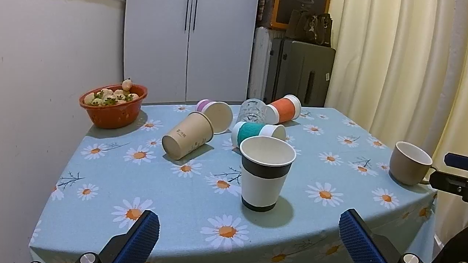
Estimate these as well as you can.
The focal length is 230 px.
Would choosing the beige mug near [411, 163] be an error if the request was for whichever of the beige mug and the black-banded cup near [264, 186] is further left in the image? Format: JSON -> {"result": "yes"}
Suppose the black-banded cup near [264, 186] were placed in the teal-banded cup near [244, 130]'s spot. Would it appear smaller in the camera image than it does now? Format: JSON -> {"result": "yes"}
Moving the teal-banded cup near [244, 130] and the black-banded cup near [264, 186] only sideways so that one eclipses the other as seen from the camera, which gets eclipsed, the black-banded cup near [264, 186] or the teal-banded cup near [244, 130]? Format: JSON -> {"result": "the teal-banded cup"}
For someone facing the camera, would it be right to tell them the beige mug is on their left compared to the brown paper cup near [193, 131]? Format: JSON -> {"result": "yes"}
If the brown paper cup near [193, 131] were moved slightly leftward in the frame, would it get farther from the black-banded cup near [264, 186] in the image? Format: JSON -> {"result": "yes"}
